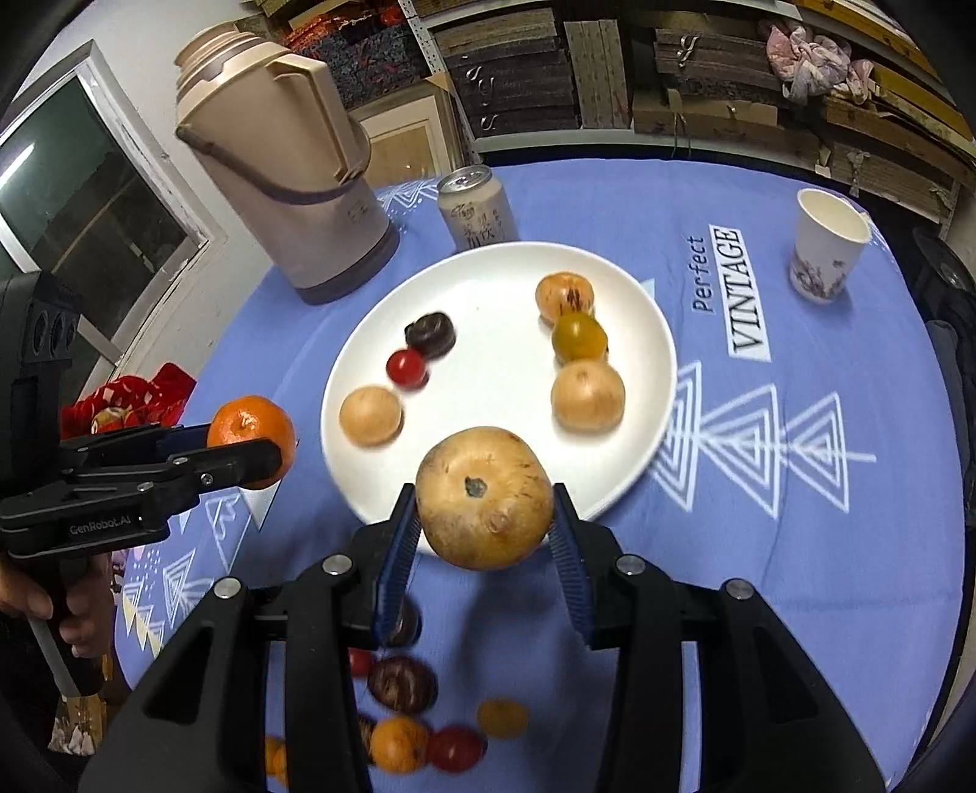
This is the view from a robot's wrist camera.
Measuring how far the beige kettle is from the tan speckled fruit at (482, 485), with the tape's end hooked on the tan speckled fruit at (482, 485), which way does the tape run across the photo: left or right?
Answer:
left
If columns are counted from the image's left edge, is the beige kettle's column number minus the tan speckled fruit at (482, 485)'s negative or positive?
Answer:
negative
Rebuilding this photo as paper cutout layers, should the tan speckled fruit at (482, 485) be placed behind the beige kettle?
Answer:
no
